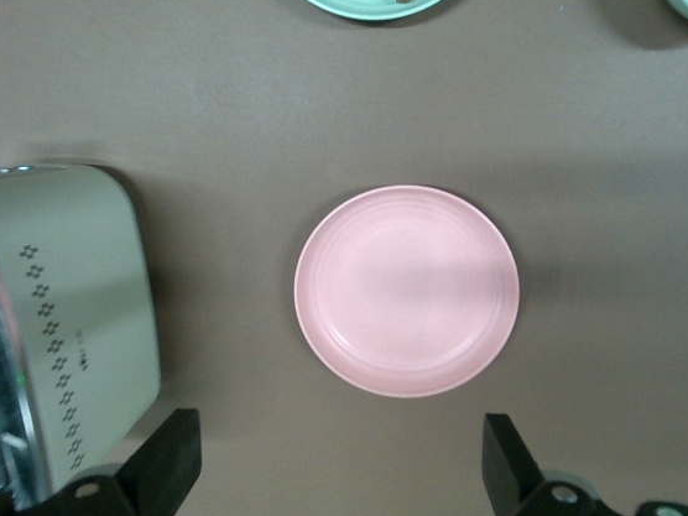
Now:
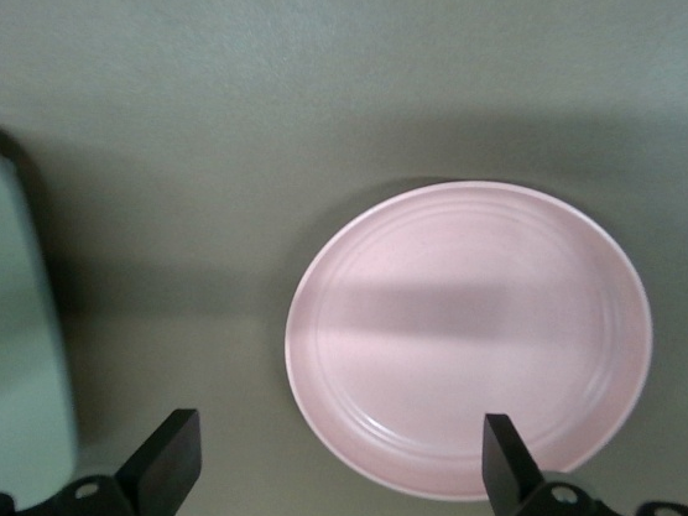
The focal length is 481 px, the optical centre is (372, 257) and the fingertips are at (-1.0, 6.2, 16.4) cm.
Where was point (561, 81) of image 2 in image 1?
[448, 127]
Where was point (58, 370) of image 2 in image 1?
[152, 329]
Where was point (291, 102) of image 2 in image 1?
[292, 146]
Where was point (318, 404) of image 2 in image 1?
[317, 336]
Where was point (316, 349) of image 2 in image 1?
[314, 299]
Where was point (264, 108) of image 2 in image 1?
[276, 150]
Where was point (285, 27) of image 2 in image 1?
[287, 104]
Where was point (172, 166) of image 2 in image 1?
[222, 188]
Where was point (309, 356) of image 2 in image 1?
[310, 304]
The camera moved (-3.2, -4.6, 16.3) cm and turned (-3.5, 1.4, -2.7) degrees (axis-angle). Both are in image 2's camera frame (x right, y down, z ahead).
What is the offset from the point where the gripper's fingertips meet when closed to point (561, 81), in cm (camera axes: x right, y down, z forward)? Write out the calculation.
Match in image 1: (448, 127)
Lens distortion: small
With the camera's turn undone = (448, 127) rotated by (3.5, -1.4, 2.7) degrees = (444, 99)
Shift in x = 444 − 561 = -117 px
Pixels from centre = 444 − 372 = 72 px
Depth = (focal length × move right − pixels from centre × move ahead) / shift = (481 × (-3.2) − 72 × 16.3) / (-117) = (-1539.2 − 1173.6) / (-117) = -2712.8 / (-117) = 23.2 cm
Right of the camera = (x − centre x) × depth / focal length = (561 − 372) × 23.2 / 481 = 9.1 cm
Down from the camera = (y − centre y) × depth / focal length = (81 − 257) × 23.2 / 481 = -8.5 cm
From the fingertips = (right, down, depth) − fingertips = (9.1, -8.5, 23.2) − (-1.0, 6.2, 16.4) = (10.1, -14.7, 6.8) cm
Between the fingers? no
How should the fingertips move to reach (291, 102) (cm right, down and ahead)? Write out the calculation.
Match in image 1: (292, 146)
Lens distortion: small
With the camera's turn undone = (292, 146) rotated by (3.5, -1.4, 2.7) degrees = (285, 110)
Shift in y = 110 − 102 = 8 px, too small to triangulate
Depth by eye ≈ 24.7 cm
Right of the camera = (x − centre x) × depth / focal length = (291 − 372) × 24.7 / 481 = -4.2 cm
Down from the camera = (y − centre y) × depth / focal length = (102 − 257) × 24.7 / 481 = -8.0 cm
From the fingertips = (right, down, depth) − fingertips = (-4.2, -8.0, 24.7) − (-1.0, 6.2, 16.4) = (-3.2, -14.2, 8.3) cm
Between the fingers? no
